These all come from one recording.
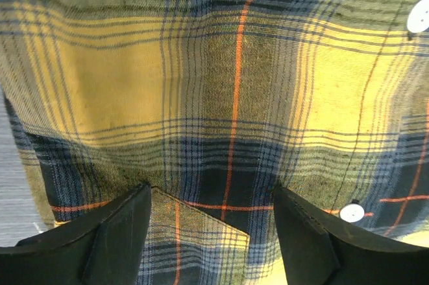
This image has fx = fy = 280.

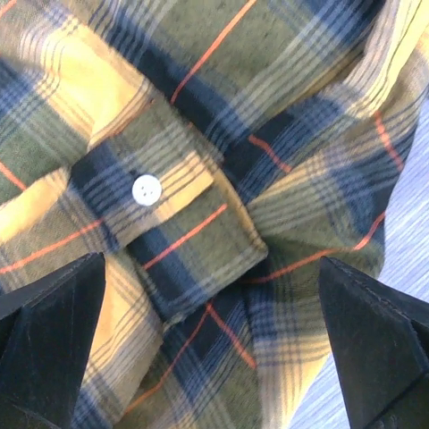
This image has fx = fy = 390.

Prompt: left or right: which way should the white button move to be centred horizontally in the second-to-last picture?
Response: Left.

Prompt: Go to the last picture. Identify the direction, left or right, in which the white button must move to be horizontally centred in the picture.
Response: Right.

